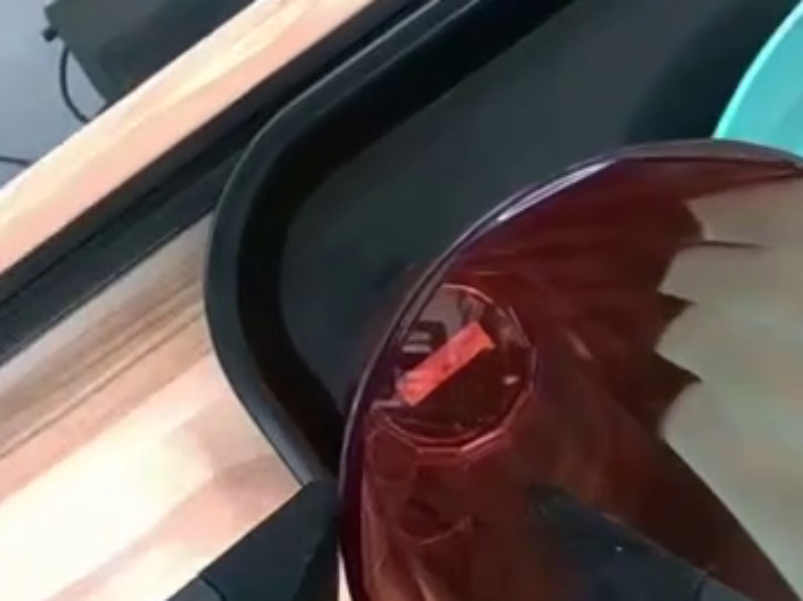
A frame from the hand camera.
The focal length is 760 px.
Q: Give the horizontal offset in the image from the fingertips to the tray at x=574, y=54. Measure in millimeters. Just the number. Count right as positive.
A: 56
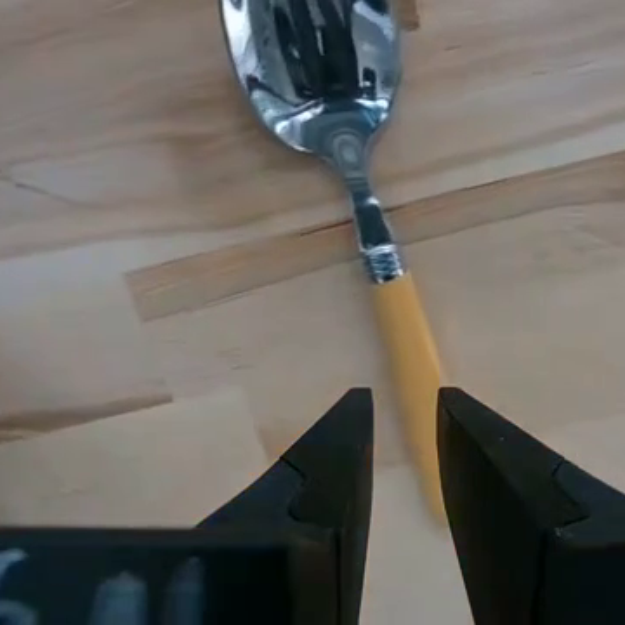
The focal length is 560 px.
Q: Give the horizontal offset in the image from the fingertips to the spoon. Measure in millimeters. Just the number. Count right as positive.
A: -23
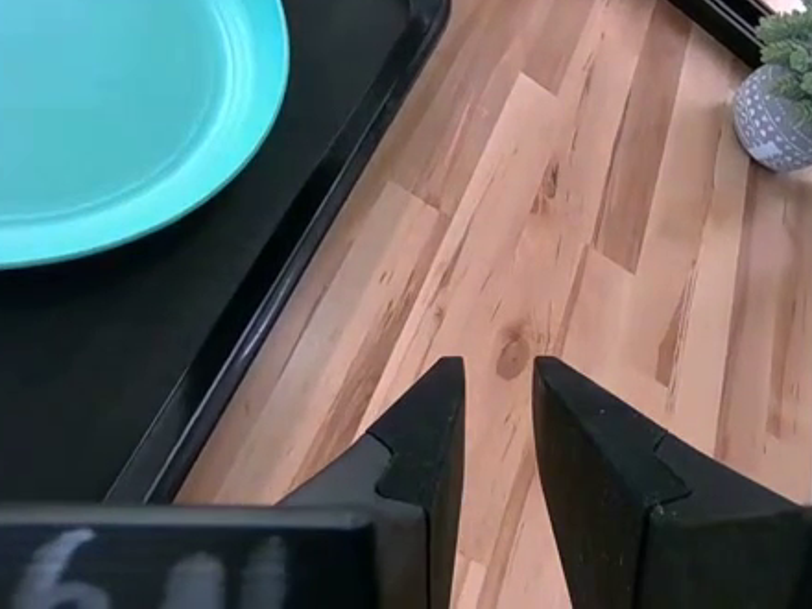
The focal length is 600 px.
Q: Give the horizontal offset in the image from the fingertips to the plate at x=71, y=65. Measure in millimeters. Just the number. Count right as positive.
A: -191
